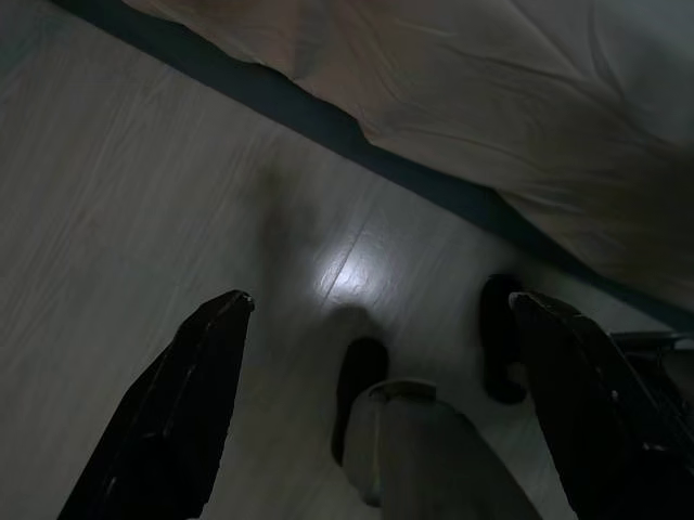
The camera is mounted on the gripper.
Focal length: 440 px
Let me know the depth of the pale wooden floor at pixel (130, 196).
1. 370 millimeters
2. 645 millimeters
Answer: 2.
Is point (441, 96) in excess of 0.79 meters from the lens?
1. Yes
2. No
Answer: 2.
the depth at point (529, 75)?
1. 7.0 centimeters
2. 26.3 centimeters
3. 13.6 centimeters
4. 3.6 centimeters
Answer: 2.
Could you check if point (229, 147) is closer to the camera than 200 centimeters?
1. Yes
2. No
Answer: 1.
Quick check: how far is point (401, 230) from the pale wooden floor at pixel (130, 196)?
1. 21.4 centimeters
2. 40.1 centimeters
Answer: 2.
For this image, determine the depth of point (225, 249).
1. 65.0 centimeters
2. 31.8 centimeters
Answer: 1.
